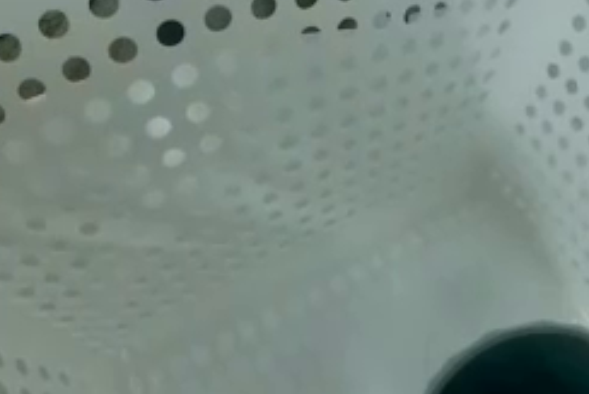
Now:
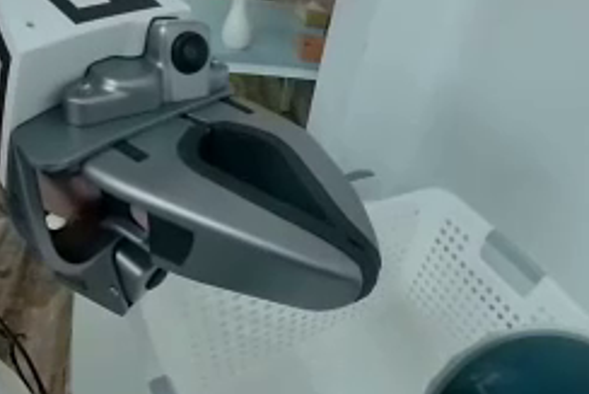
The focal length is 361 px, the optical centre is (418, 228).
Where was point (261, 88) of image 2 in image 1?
out of view
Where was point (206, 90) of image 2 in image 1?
out of view
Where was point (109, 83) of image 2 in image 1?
out of view
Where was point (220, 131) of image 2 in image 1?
moved
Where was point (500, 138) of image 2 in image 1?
out of view
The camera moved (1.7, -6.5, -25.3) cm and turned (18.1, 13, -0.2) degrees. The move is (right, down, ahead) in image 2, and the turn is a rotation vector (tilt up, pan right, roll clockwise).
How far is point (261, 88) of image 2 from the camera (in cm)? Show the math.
Match in image 1: out of view, so can't triangulate
Estimated depth ≈ 248.6 cm
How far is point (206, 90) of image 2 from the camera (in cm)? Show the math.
Match in image 1: out of view, so can't triangulate
Estimated depth ≈ 14.8 cm
